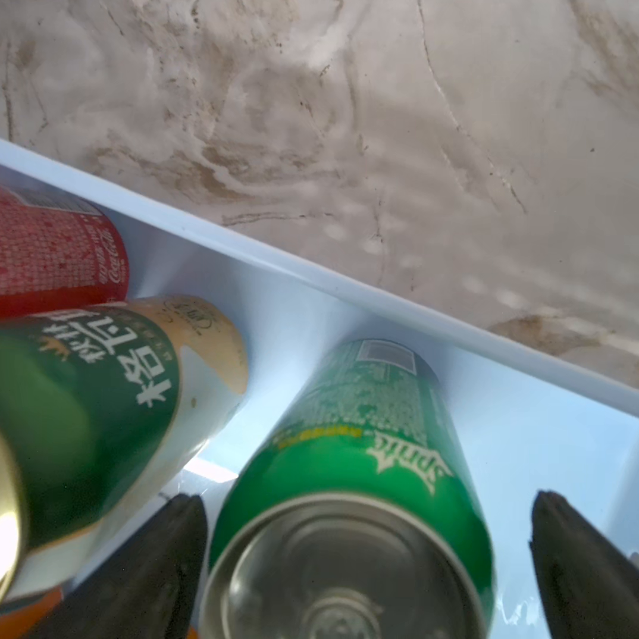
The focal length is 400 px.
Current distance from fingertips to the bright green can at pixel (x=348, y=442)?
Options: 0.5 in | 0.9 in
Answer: 0.9 in
